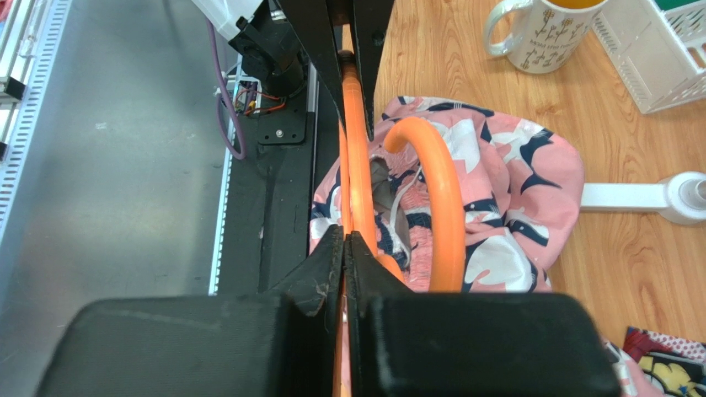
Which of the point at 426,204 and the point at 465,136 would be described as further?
the point at 426,204

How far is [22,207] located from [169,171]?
23.7cm

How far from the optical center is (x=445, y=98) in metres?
0.48

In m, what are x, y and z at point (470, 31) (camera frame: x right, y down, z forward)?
(0.182, -0.248, 0.527)

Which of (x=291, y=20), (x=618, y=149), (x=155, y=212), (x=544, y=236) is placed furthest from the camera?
(x=155, y=212)

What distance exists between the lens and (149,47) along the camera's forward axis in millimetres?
593

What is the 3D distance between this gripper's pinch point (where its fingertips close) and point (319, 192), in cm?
30.3

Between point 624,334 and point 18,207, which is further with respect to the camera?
point 18,207

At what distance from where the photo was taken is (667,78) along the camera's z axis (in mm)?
412

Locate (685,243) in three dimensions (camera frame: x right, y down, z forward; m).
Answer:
(0.393, 0.054, 0.411)

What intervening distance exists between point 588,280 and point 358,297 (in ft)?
1.45

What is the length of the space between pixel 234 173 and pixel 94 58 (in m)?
0.35

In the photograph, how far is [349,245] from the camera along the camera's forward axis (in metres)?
0.12

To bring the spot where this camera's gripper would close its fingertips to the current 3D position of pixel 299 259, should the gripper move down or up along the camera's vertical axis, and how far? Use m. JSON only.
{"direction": "down", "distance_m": 0.064}

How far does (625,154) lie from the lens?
0.45 meters

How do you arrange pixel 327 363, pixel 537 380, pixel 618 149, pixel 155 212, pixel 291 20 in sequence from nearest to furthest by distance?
pixel 537 380 < pixel 327 363 < pixel 291 20 < pixel 618 149 < pixel 155 212

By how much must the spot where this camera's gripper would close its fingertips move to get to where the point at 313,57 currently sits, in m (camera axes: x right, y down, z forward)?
(-0.018, -0.092, 0.041)

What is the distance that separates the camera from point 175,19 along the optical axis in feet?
1.99

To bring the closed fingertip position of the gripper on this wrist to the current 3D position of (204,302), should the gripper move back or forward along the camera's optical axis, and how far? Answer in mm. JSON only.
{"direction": "back", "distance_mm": 115}

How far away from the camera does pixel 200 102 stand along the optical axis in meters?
0.55

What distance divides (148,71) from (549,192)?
61.7 cm

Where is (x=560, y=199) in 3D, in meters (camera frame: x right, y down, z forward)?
(0.236, 0.003, 0.393)

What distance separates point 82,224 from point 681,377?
76.7cm

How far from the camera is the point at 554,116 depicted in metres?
0.47

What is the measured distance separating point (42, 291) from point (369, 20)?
1.913 ft

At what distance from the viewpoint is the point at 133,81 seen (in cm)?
57.6

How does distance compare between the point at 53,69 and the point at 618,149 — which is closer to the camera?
the point at 618,149
